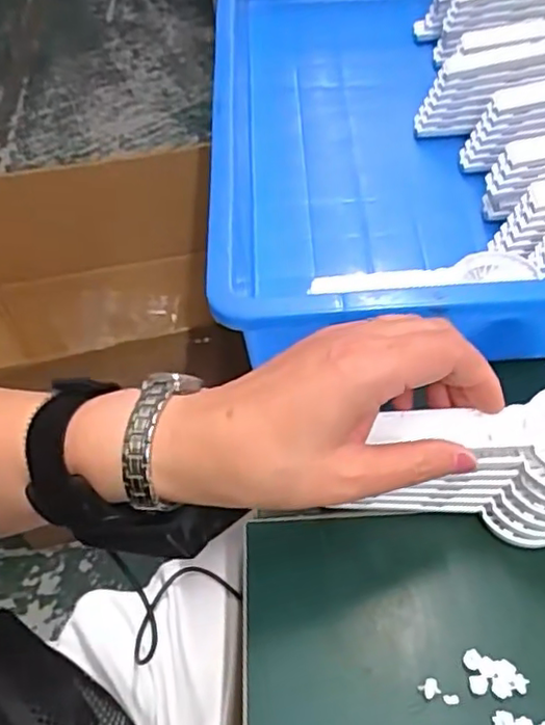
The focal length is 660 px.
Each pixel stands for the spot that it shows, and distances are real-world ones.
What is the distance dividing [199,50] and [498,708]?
8.255ft

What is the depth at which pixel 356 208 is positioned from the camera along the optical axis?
0.575 meters

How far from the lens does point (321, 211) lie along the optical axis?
575 millimetres

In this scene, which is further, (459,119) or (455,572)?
(459,119)

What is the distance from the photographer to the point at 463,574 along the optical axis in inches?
13.16

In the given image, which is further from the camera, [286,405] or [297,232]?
[297,232]

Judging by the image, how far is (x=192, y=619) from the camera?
468mm

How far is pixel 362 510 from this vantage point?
1.193 feet

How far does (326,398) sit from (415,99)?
45.2 cm

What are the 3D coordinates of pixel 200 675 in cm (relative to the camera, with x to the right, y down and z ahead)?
(-5.0, 21.9, 44.7)

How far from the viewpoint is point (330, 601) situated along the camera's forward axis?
331mm

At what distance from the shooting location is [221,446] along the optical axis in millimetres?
276

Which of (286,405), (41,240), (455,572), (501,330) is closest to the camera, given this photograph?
(286,405)

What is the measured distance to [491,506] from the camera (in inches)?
13.75

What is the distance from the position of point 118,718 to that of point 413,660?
19.1 centimetres

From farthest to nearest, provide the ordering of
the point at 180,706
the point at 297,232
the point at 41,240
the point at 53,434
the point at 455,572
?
1. the point at 41,240
2. the point at 297,232
3. the point at 180,706
4. the point at 455,572
5. the point at 53,434

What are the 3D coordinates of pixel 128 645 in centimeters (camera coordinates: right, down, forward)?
(-9.8, 19.6, 44.9)

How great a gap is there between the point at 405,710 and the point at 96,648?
0.240 meters

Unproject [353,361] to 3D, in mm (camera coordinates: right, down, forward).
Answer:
(34, 1, 269)

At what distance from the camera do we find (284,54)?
0.748 m

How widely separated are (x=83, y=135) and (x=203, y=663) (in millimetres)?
1992

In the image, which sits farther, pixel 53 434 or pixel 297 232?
pixel 297 232

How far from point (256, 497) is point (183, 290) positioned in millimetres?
1110
